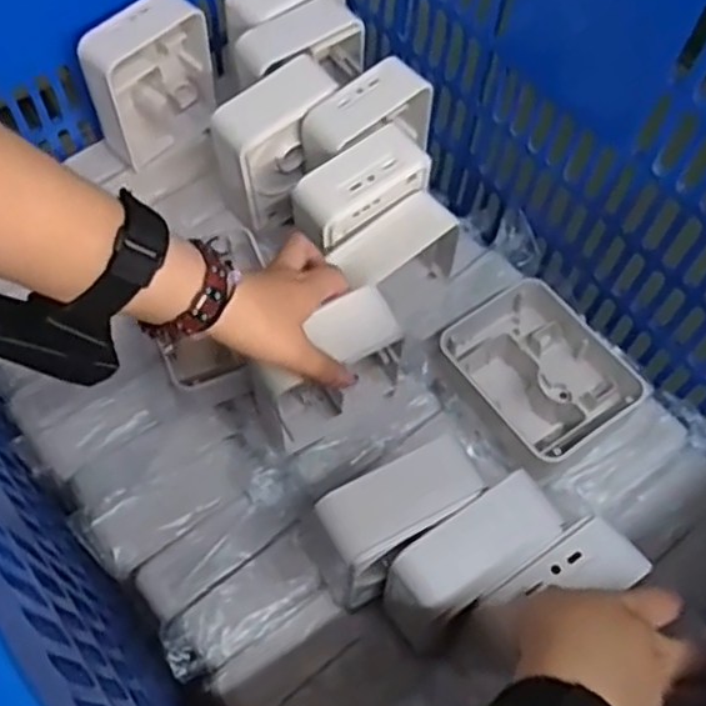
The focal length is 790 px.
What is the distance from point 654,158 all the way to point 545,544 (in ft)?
0.849

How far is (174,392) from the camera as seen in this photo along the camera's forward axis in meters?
0.601

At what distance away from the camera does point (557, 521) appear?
0.440 meters

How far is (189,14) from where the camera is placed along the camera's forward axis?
0.609 metres

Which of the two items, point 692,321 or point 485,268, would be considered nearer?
point 692,321

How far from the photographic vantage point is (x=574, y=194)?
0.583 meters

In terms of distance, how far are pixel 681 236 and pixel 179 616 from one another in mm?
419

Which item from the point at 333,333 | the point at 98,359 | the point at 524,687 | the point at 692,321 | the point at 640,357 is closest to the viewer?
the point at 524,687

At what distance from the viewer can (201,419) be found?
590 millimetres

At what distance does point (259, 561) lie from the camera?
21.40 inches

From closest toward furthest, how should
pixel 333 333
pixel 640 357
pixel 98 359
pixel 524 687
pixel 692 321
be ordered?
pixel 524 687, pixel 98 359, pixel 333 333, pixel 692 321, pixel 640 357

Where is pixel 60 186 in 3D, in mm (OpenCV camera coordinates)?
(-133, -76, 355)

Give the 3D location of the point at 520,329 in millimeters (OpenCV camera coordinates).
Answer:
(132, -19, 627)

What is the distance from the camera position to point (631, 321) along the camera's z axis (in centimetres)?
62.1

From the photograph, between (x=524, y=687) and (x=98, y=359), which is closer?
(x=524, y=687)

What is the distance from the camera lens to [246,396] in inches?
23.60

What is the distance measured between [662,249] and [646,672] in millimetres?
319

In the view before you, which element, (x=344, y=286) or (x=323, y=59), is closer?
(x=344, y=286)

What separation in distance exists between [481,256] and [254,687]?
1.245 ft

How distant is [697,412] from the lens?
601 millimetres

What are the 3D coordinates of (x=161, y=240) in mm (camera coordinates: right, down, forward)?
(-93, -55, 381)

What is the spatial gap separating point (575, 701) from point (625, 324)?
1.379 ft

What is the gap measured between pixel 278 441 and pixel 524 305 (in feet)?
0.710
